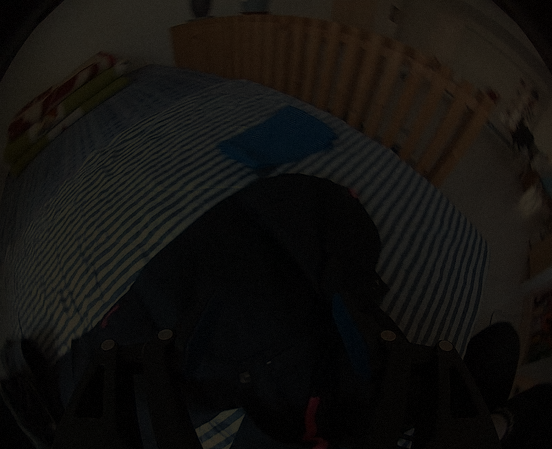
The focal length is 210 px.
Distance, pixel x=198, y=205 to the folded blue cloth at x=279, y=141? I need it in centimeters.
Just about 20.2cm.
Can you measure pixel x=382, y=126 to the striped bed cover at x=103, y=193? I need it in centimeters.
Estimated: 68.3cm.
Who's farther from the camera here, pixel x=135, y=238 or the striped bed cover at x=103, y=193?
The striped bed cover at x=103, y=193 is further.
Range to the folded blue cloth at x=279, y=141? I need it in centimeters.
Looks like 38.8cm.
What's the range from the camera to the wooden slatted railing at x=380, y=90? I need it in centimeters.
40.7cm.
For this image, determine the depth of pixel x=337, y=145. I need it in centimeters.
Around 39.6cm.
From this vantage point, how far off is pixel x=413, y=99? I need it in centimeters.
Roughly 34.8cm from the viewpoint.
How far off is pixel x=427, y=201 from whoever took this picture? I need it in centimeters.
Looks like 34.2cm.
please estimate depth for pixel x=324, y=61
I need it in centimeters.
Maybe 47.1cm.
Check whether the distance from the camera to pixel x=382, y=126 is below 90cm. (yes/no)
yes
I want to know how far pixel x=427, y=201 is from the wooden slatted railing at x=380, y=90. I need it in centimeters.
Estimated: 31.3cm.
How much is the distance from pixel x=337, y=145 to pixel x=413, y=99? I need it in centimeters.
Close to 24.5cm.
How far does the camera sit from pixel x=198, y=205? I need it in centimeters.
Somewhere near 30.6cm.
